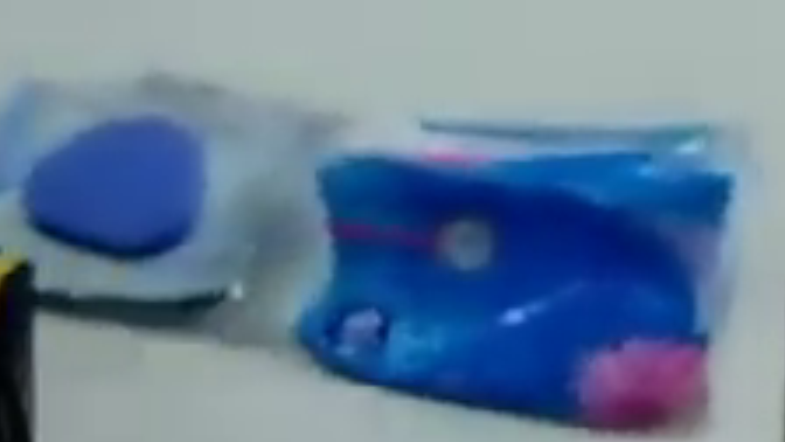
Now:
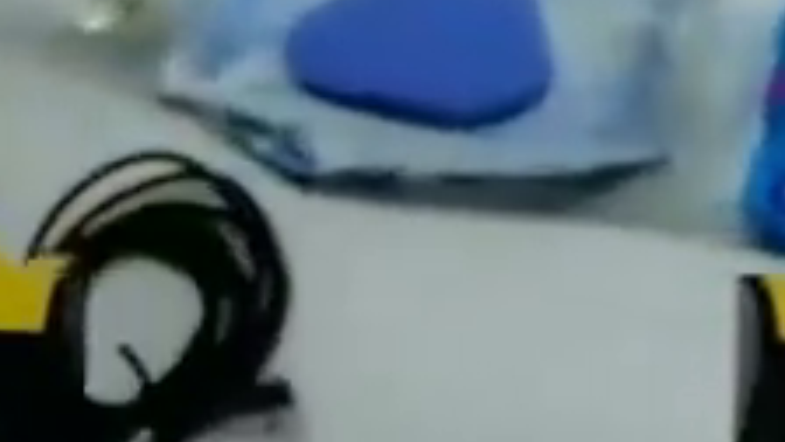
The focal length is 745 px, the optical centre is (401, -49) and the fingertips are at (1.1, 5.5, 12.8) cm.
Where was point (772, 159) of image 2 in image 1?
[338, 293]
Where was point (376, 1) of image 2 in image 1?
[86, 152]
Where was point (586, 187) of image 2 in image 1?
[186, 311]
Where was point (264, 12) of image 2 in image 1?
[17, 157]
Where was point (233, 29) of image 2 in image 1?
out of view
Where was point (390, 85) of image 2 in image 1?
[81, 222]
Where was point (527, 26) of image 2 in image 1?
[188, 172]
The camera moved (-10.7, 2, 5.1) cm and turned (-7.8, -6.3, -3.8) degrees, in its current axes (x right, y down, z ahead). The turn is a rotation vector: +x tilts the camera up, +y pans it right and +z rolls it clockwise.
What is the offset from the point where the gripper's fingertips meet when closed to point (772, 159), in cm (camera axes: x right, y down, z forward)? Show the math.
Same point in image 1: (338, 293)
Lens distortion: too large to triangulate
Estimated depth ≈ 18.5 cm
Right of the camera ≈ 10.4 cm
Down from the camera ≈ 5.8 cm
Offset = (right, down, depth) − fingertips = (10.4, 5.8, 18.5) − (1.1, 5.5, 12.8) = (9.3, 0.3, 5.7) cm
Between the fingers? no
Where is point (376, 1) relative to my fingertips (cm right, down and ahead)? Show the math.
Same point in image 1: (86, 152)
Lens distortion: too large to triangulate
Estimated depth ≈ 30.0 cm
Right of the camera = (x − centre x) × depth ÷ focal length = (376 − 401) × 30.0 ÷ 745 = -1.0 cm
Down from the camera = (y − centre y) × depth ÷ focal length = (1 − (-49)) × 30.0 ÷ 745 = 2.0 cm
Offset = (right, down, depth) − fingertips = (-1.0, 2.0, 30.0) − (1.1, 5.5, 12.8) = (-2.1, -3.5, 17.2) cm
Between the fingers? no
